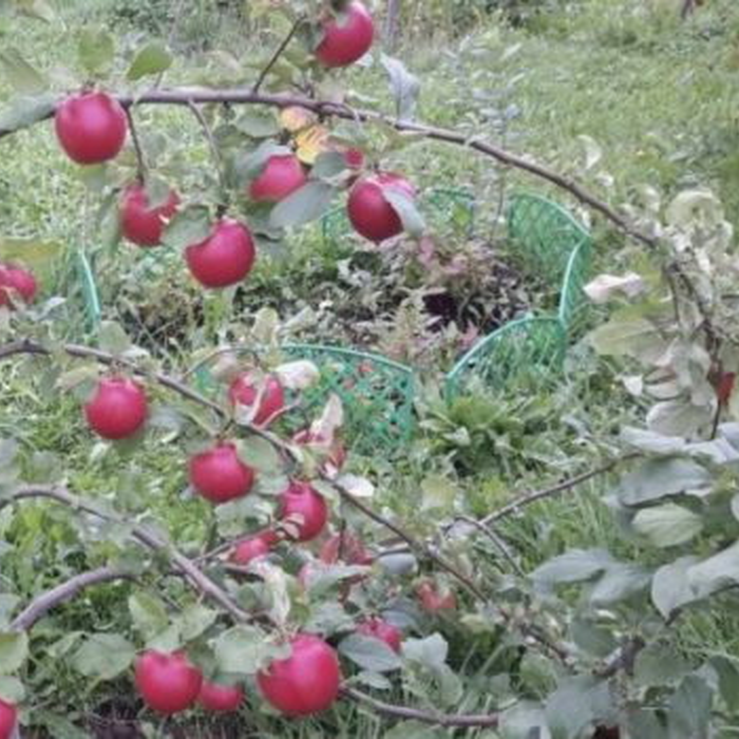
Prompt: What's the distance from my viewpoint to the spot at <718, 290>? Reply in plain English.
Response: In camera coordinates, the spot at <718, 290> has a depth of 1.91m.

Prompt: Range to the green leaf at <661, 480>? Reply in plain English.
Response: The estimated depth of the green leaf at <661, 480> from the camera is 1.81m.

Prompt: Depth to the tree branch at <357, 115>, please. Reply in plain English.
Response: The distance from the camera to the tree branch at <357, 115> comes out to 1.95m.

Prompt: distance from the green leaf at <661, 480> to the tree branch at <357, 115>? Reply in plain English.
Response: Going straight from the green leaf at <661, 480> to the tree branch at <357, 115> covers 0.45m.

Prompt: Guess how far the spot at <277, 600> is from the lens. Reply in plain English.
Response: The distance between the lens and the spot at <277, 600> is 2.01m.

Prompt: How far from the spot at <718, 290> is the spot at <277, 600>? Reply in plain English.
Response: Taking depth into account, the spot at <277, 600> and the spot at <718, 290> are 0.51m apart.

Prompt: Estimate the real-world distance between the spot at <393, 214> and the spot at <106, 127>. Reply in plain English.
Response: distance from the spot at <393, 214> to the spot at <106, 127> is roughly 0.29m

